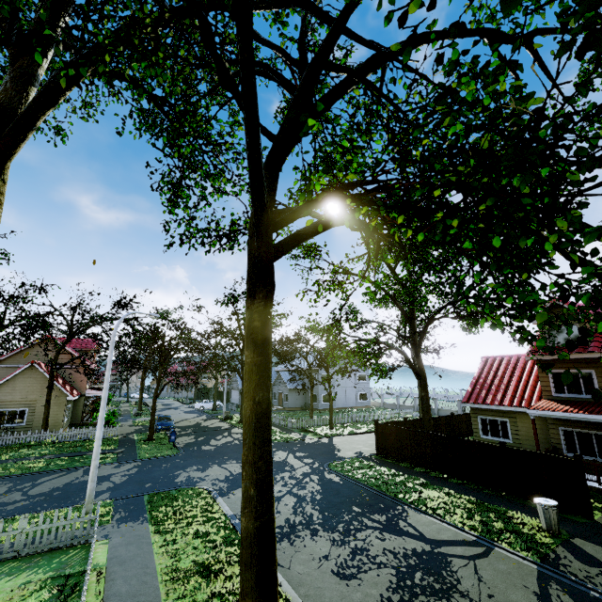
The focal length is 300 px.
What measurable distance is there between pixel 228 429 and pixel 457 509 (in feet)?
80.1

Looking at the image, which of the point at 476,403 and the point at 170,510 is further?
the point at 476,403

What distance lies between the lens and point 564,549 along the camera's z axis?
376 inches

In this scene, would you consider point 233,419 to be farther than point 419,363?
Yes

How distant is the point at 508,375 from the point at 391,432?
9.07 metres

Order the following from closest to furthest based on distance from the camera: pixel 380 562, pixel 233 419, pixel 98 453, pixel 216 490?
pixel 380 562 < pixel 98 453 < pixel 216 490 < pixel 233 419

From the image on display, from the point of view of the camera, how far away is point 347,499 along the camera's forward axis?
1362cm

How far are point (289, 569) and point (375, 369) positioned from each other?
39.8ft

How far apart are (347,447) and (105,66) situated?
82.0ft

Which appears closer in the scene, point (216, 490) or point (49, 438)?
point (216, 490)

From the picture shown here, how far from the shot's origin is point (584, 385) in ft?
51.5

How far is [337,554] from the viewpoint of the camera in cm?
948

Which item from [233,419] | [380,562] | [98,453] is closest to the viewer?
[380,562]

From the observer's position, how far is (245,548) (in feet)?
18.4

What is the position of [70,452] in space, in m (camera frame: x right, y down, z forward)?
(-16.61, 10.93, 21.66)

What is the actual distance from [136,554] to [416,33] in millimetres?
14025

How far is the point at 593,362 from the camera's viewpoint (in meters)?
15.5

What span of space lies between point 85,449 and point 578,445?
31.4 m

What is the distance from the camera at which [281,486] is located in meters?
15.2

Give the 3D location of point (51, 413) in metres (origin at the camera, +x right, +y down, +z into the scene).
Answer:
(-22.91, 10.31, 27.61)

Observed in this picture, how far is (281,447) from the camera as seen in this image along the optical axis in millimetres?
23641

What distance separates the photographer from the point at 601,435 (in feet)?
49.0

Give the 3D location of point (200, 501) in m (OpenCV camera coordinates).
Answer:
(-4.41, 8.85, 13.26)
